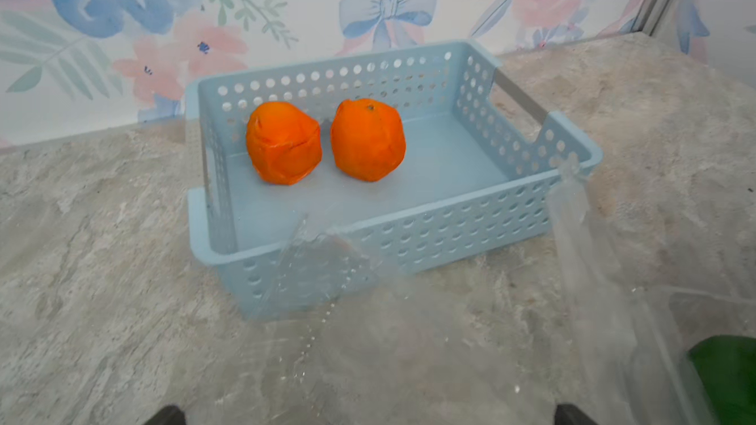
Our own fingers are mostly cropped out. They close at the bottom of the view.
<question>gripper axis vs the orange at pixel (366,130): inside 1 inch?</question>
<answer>Yes</answer>
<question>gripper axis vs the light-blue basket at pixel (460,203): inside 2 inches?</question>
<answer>No</answer>
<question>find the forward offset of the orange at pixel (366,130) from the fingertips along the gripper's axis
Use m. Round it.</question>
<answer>About 0.28 metres</answer>
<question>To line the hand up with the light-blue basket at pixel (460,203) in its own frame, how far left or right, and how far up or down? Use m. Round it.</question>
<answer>0.06 metres right; 0.03 metres down</answer>
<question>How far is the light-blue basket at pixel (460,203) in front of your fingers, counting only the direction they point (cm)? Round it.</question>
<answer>About 17 centimetres</answer>
